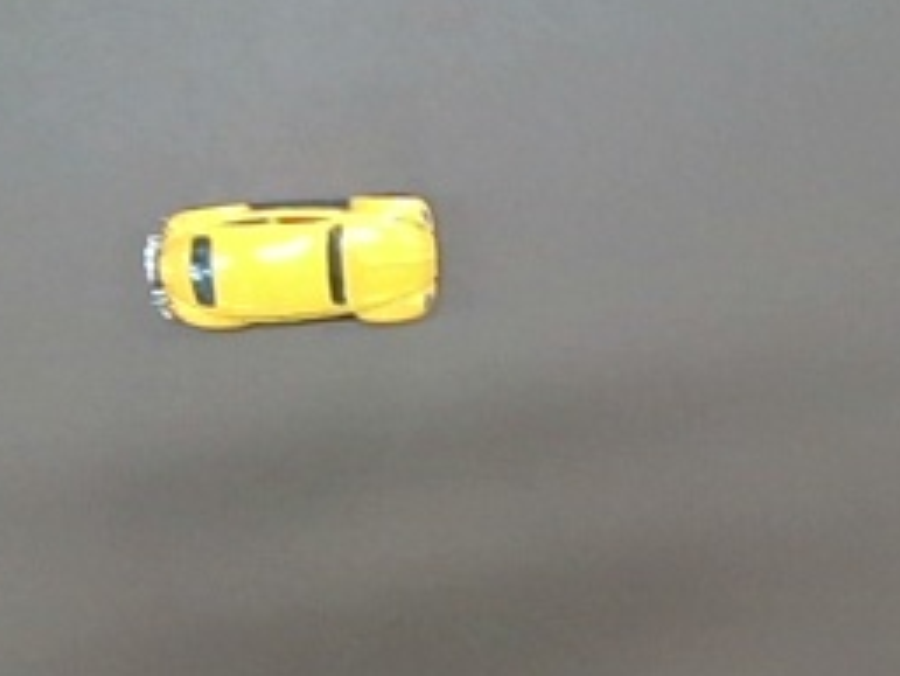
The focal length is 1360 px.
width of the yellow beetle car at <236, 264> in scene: 4.6 centimeters
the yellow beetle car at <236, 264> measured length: 11.1 centimeters
